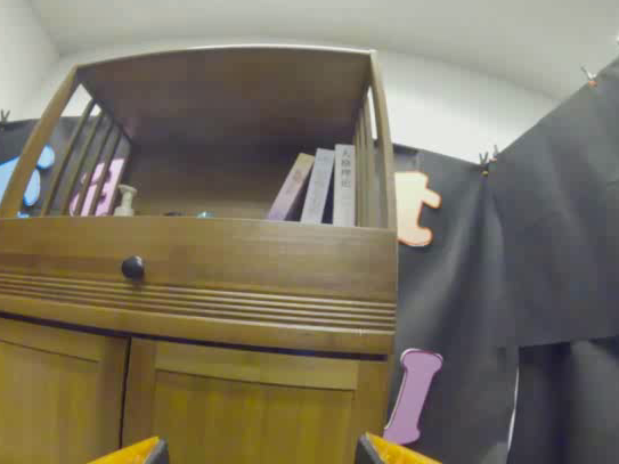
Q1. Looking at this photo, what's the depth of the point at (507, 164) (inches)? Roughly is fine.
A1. 45 inches

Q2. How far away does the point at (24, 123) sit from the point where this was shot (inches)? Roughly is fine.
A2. 35 inches

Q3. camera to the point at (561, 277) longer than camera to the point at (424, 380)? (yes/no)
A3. no

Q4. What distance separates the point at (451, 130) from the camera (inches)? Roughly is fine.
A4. 59 inches

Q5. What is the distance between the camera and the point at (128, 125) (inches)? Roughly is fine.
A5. 30 inches

